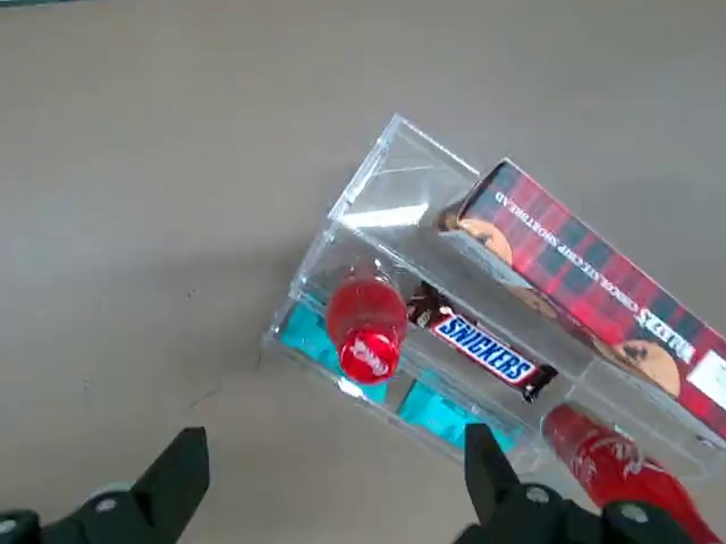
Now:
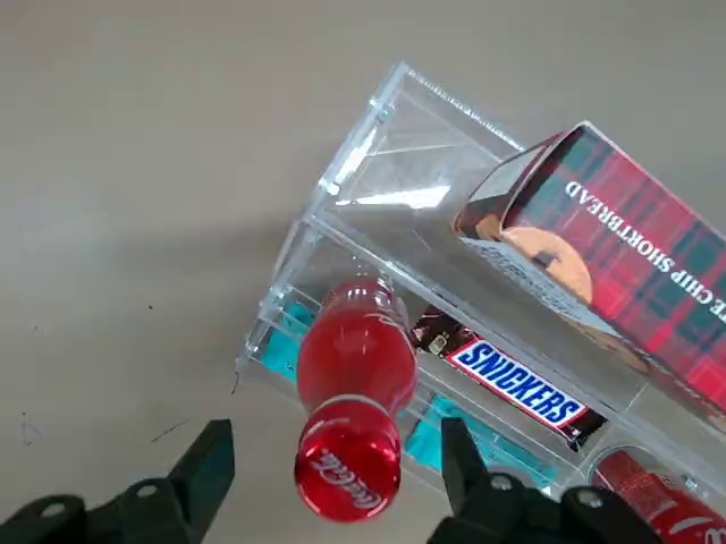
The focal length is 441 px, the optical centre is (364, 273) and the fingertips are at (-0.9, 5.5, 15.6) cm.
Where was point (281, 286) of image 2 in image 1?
[306, 272]
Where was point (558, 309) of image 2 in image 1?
[502, 279]
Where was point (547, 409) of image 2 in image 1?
[507, 369]
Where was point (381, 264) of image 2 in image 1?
[384, 250]
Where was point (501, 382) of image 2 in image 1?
[472, 347]
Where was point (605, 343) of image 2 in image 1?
[533, 301]
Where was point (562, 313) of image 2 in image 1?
[504, 281]
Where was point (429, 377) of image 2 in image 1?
[416, 354]
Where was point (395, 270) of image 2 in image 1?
[393, 255]
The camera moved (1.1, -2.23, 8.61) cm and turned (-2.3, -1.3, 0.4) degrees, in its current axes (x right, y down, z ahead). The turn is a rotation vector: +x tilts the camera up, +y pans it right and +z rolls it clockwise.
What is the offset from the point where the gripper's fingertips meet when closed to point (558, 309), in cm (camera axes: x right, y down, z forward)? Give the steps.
Match in image 1: (502, 279)
Lens distortion: small
Without the rotation = (502, 279) rotated by (2.3, 1.3, -0.4) degrees = (513, 260)
Parallax in y = 260 - 309 = -49 px
Pixels from centre = 260 - 273 = -13 px
Depth = (focal length * move down - pixels from centre * move ahead) / parallax = (441 * (-2.23) - (-13) * 8.61) / (-49) = (-983.43 - (-111.93)) / (-49) = -871.5 / (-49) = 17.8 cm
Right of the camera = (x - centre x) * depth / focal length = (558 - 364) * 17.8 / 441 = 7.8 cm
Down from the camera = (y - centre y) * depth / focal length = (309 - 273) * 17.8 / 441 = 1.5 cm
Offset = (right, down, depth) - fingertips = (7.8, 1.5, 17.8) - (-0.9, 5.5, 15.6) = (8.7, -4.0, 2.2) cm
Between the fingers? no
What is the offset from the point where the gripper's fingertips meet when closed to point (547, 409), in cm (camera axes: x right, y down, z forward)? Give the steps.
Match in image 1: (507, 369)
Lens distortion: small
Without the rotation = (507, 369) rotated by (2.3, 1.3, -0.4) degrees = (518, 350)
Parallax in y = 350 - 409 = -59 px
Pixels from centre = 350 - 273 = 77 px
Depth = (focal length * move down - pixels from centre * move ahead) / parallax = (441 * (-2.23) - 77 * 8.61) / (-59) = (-983.43 - 662.97) / (-59) = -1646.4 / (-59) = 27.9 cm
Right of the camera = (x - centre x) * depth / focal length = (547 - 364) * 27.9 / 441 = 11.6 cm
Down from the camera = (y - centre y) * depth / focal length = (409 - 273) * 27.9 / 441 = 8.6 cm
Offset = (right, down, depth) - fingertips = (11.6, 8.6, 27.9) - (-0.9, 5.5, 15.6) = (12.5, 3.1, 12.3) cm
Between the fingers? no
